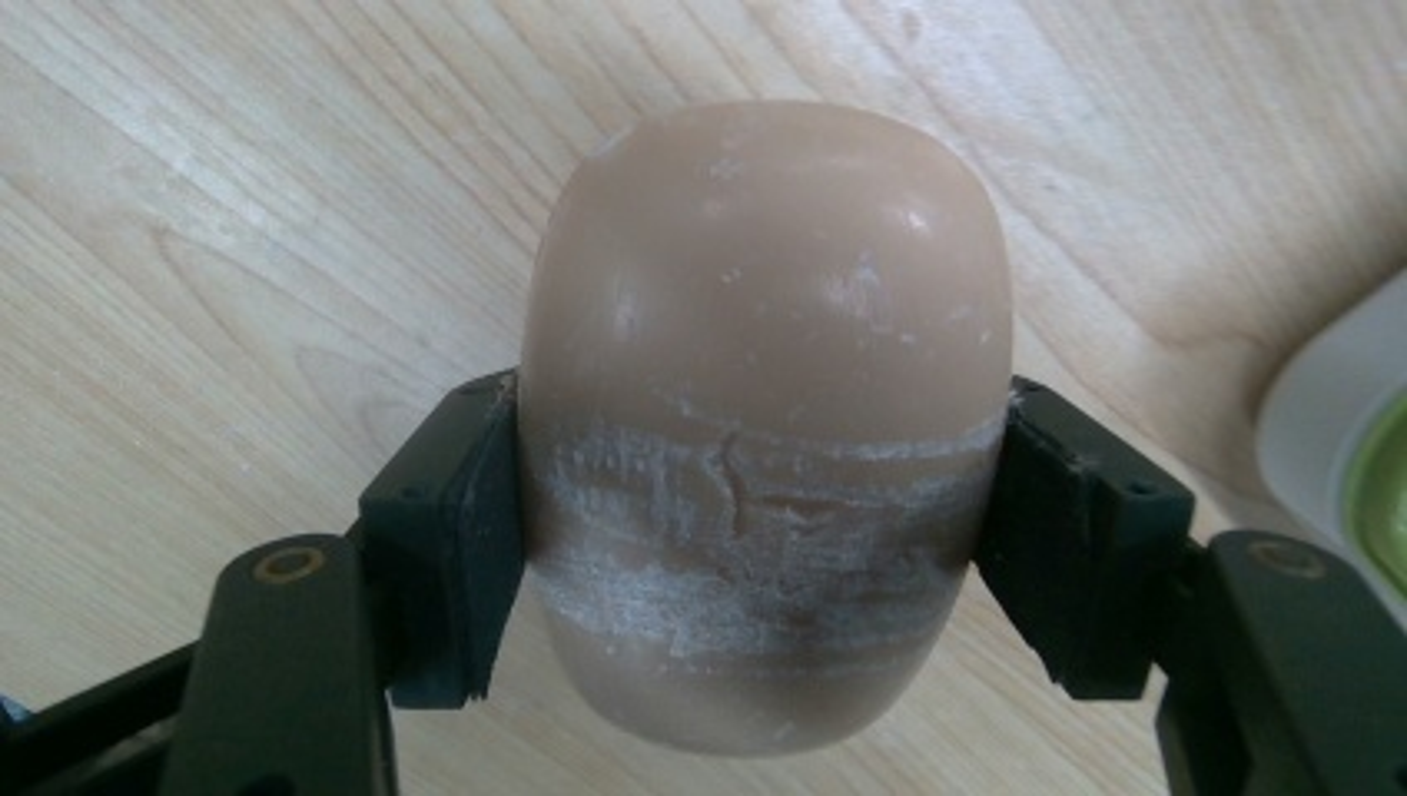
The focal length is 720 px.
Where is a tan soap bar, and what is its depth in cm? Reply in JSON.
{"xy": [764, 373], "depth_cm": 6.8}
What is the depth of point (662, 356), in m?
0.07
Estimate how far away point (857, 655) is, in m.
0.08
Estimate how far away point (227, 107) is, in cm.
12.0
